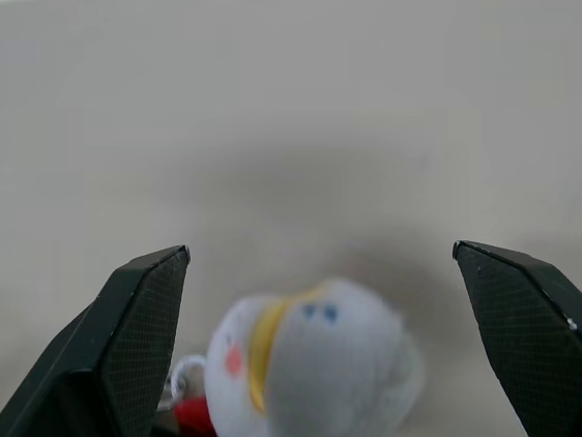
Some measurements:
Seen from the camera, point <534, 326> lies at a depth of seven centimetres.
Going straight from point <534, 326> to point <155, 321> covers seven centimetres.
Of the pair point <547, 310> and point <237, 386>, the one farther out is point <237, 386>.
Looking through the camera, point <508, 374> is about eight centimetres away.
